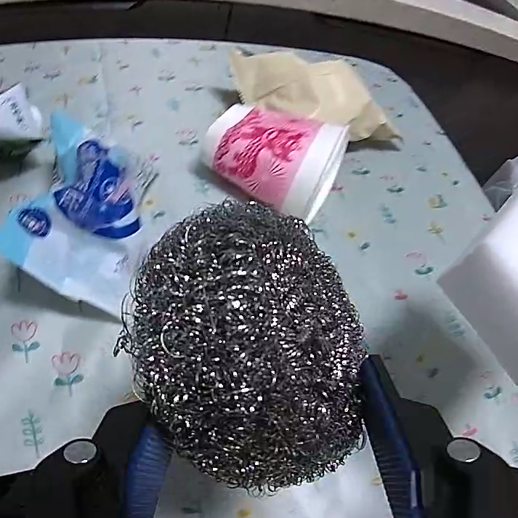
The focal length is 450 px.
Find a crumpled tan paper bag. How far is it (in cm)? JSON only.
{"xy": [311, 88], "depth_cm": 32.5}
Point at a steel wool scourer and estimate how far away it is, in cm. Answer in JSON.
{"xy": [246, 336], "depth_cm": 9.9}
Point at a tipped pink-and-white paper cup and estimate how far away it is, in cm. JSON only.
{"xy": [275, 161], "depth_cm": 27.7}
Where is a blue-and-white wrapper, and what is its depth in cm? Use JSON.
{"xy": [86, 228], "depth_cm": 22.0}
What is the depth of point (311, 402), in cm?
10.1
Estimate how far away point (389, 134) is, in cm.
36.2
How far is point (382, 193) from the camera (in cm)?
33.8
